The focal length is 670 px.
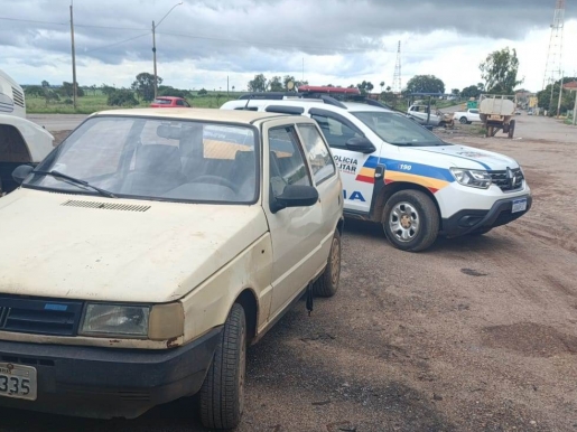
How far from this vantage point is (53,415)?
11.4 ft

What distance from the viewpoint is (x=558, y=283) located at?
6.87 m

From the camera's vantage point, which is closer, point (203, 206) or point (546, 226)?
point (203, 206)

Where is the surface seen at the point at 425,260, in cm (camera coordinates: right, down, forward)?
(154, 50, 758)

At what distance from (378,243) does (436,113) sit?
41326mm

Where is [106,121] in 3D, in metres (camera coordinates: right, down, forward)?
(-1.26, -0.65, 4.62)

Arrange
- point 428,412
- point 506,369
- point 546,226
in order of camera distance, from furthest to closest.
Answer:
point 546,226
point 506,369
point 428,412

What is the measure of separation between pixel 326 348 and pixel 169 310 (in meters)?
2.16

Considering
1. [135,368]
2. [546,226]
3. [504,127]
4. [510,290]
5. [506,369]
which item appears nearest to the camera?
[135,368]

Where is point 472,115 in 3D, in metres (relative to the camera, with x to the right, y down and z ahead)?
(15.98, -8.72, 58.62)

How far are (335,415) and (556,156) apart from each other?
22087 millimetres

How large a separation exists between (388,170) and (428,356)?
3628 mm

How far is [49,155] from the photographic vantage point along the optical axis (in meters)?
4.48

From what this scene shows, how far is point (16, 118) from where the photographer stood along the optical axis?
6.98m

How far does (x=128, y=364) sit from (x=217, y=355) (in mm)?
586

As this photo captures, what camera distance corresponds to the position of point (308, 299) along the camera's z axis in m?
5.12

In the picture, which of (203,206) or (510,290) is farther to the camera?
(510,290)

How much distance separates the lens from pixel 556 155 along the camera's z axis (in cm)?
2416

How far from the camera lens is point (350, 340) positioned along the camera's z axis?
194 inches

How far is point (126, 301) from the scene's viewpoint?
2777 millimetres

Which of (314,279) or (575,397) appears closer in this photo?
(575,397)

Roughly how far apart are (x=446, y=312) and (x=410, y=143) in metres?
3.13

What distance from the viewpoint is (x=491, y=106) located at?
126ft
